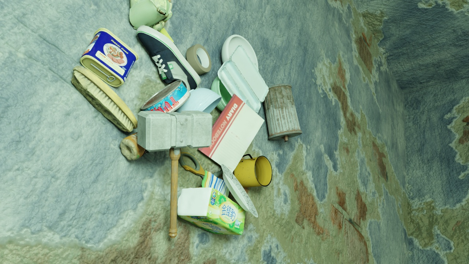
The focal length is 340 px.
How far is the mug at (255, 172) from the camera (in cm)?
112.5
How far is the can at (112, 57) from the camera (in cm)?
82.8
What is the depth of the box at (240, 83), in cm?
113.1
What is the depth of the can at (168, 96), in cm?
88.6
